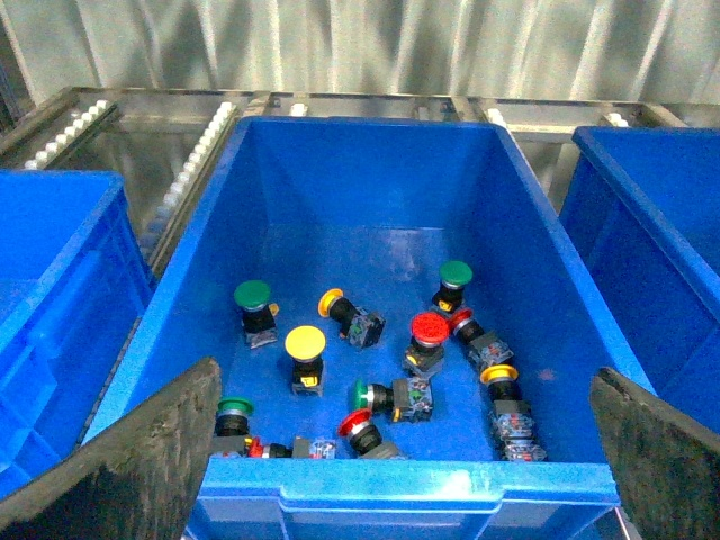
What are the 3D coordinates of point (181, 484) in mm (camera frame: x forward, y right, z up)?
(84, -33, -39)

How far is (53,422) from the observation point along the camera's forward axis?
1.215 ft

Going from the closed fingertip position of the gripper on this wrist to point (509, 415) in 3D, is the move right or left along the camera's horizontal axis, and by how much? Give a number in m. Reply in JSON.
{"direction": "right", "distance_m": 0.132}

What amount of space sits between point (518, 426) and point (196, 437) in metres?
0.39

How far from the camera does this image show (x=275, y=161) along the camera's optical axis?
25.52 inches

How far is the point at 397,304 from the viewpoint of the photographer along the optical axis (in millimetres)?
581

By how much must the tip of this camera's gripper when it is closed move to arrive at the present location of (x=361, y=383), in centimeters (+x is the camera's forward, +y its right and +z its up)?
(34.7, -0.7, -8.5)

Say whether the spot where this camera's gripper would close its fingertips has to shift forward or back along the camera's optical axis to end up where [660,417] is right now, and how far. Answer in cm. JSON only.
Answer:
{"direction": "back", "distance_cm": 2.2}

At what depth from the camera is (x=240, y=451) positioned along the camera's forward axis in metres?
0.37

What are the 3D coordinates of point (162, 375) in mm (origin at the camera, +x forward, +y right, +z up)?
(317, -139, -70)

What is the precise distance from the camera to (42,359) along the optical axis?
1.151 ft

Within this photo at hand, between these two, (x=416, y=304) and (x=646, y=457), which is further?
(x=416, y=304)

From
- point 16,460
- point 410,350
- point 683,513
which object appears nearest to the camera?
point 683,513

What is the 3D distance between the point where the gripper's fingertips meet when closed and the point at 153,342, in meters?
0.25

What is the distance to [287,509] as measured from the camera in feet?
0.77

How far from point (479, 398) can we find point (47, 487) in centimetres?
45.5

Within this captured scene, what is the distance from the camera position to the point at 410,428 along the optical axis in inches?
17.39

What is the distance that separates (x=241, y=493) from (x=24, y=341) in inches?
8.87

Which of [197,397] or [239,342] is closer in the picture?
[197,397]

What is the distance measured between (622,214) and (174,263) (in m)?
0.45

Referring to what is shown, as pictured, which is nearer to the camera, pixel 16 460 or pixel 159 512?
pixel 159 512

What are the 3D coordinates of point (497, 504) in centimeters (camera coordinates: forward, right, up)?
(23.1, 7.2, -11.8)

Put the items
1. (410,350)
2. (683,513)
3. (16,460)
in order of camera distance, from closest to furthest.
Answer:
(683,513)
(16,460)
(410,350)

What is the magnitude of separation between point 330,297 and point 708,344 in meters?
0.37

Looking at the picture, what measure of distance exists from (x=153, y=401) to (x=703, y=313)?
0.43m

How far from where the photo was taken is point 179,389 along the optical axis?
0.276 ft

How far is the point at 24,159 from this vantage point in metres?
0.87
